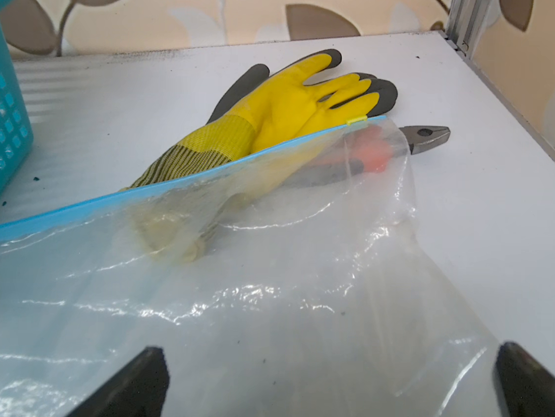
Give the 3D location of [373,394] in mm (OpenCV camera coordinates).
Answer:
(50, 87, 169)

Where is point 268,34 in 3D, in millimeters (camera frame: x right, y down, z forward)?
(-10, -223, 442)

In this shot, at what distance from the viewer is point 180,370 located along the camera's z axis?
0.616ft

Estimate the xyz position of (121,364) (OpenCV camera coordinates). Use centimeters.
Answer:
(-7.9, 7.5, 19.3)

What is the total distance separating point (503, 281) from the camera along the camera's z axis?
0.198 meters

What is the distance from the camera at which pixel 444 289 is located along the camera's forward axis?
197 millimetres

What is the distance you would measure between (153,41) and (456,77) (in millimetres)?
375

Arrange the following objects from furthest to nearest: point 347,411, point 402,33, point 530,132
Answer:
point 402,33 > point 530,132 > point 347,411

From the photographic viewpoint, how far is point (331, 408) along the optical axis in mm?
168

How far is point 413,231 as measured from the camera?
8.79 inches

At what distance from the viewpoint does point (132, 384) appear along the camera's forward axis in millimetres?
92

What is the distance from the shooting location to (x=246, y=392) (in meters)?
0.178

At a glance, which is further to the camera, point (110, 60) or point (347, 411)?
point (110, 60)

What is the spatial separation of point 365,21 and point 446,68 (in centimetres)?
14.9

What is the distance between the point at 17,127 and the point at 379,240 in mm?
286

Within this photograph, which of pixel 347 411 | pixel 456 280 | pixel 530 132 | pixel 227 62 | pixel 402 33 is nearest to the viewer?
pixel 347 411

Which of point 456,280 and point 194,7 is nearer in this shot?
point 456,280

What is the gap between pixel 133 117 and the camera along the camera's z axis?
326mm

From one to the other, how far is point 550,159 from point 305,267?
25.6cm

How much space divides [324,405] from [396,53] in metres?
0.361

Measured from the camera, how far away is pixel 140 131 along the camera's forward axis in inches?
12.26

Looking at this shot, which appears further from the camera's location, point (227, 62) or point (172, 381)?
point (227, 62)

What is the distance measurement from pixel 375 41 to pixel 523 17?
0.166m
